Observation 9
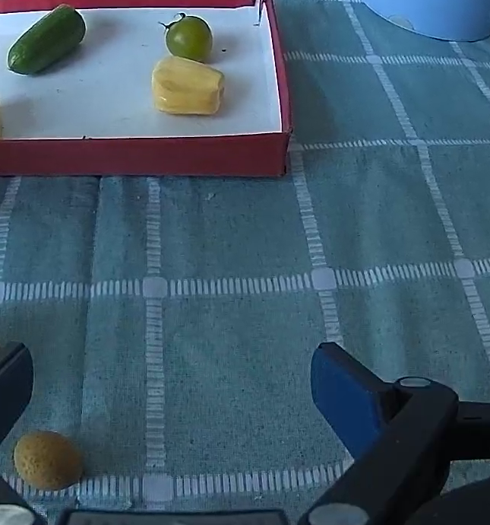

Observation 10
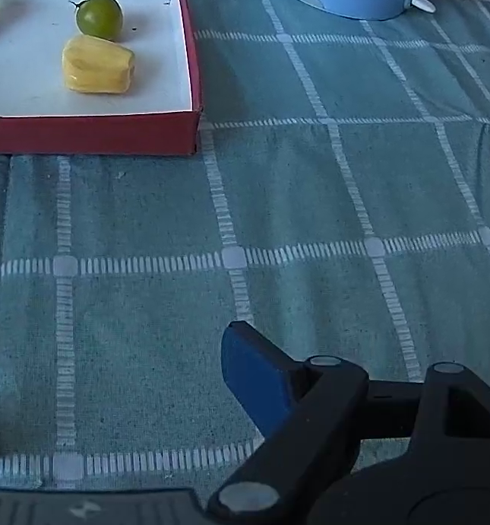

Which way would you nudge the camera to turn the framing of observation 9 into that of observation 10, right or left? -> Right
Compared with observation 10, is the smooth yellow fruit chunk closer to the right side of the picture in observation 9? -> Yes
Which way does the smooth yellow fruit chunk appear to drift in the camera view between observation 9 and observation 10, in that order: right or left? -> Left
